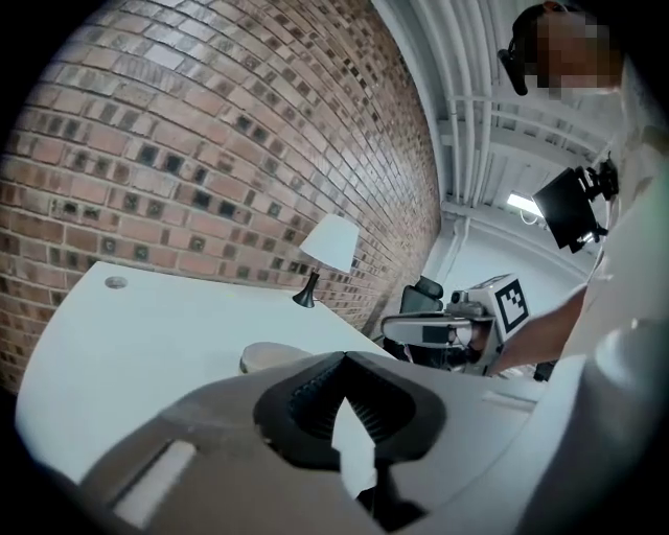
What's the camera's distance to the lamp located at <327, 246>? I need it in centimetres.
53.1cm
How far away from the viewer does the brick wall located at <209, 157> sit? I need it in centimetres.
29.2cm
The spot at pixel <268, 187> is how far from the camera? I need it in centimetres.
44.9cm
